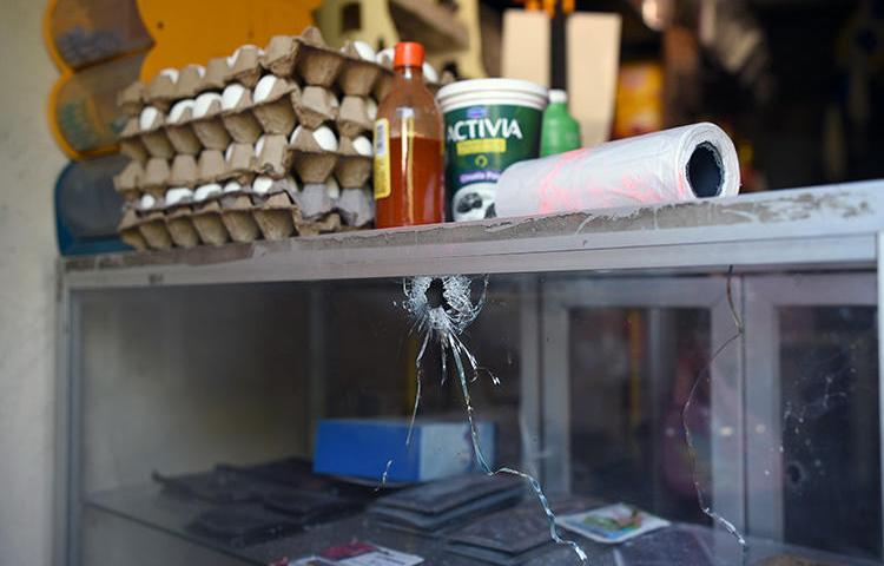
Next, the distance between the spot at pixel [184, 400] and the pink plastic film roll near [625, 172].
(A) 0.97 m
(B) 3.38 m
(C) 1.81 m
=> A
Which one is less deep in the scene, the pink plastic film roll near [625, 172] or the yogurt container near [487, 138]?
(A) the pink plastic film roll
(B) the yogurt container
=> A
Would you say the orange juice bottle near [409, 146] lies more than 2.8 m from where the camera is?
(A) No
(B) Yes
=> A
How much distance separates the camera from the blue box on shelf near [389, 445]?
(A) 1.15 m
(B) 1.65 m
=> B
